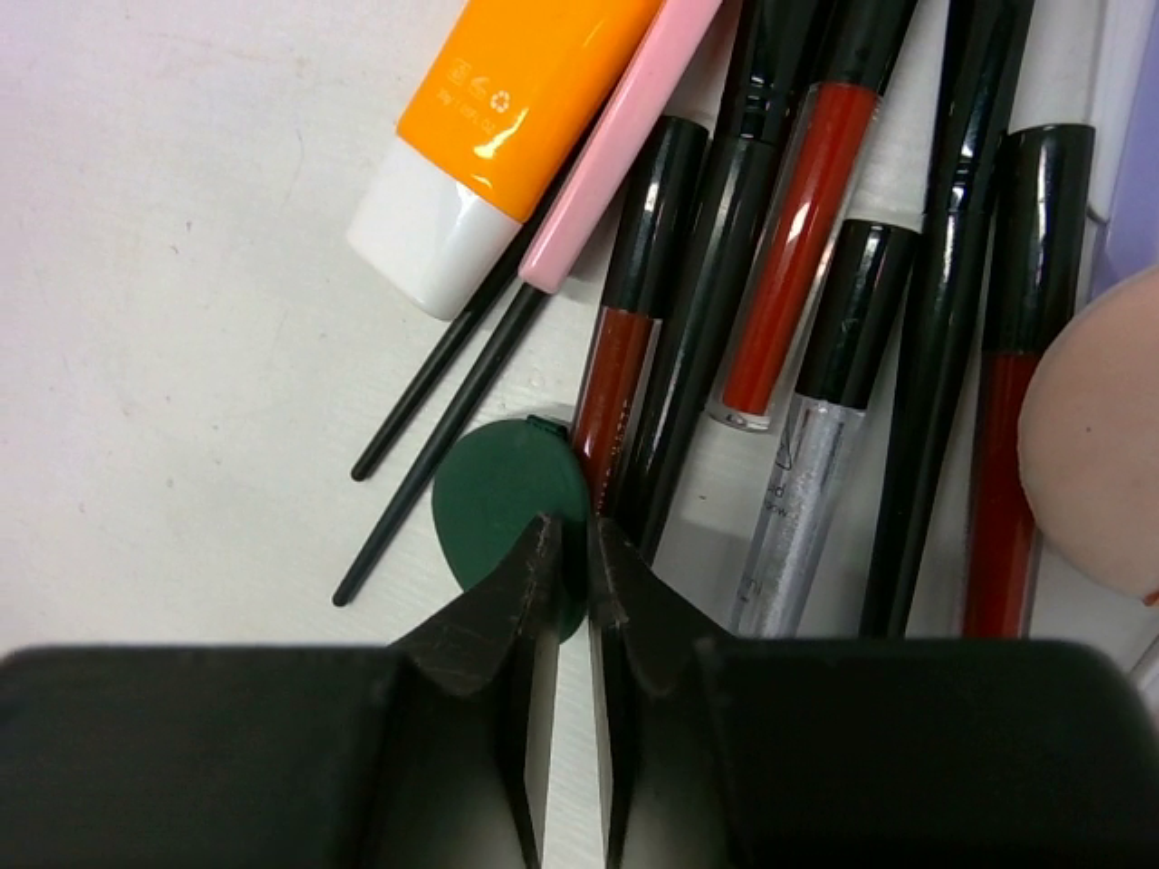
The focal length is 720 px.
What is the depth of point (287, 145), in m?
0.177
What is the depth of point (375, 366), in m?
0.178
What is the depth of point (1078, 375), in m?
0.113
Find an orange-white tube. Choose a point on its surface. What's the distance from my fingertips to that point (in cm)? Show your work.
Where the fingertips would meet: at (573, 531), depth ≈ 14.9 cm
Orange-white tube: at (526, 71), depth ≈ 13.8 cm
Ahead = object depth − fingertip depth = 13.8 − 14.9 = -1.1 cm
Right of the fingertips ≈ -0.9 cm
Down from the fingertips ≈ -9.1 cm
Distance = √(ahead² + right² + down²) = √((-1.1)² + (-0.9)² + (-9.1)²) = 9.2 cm
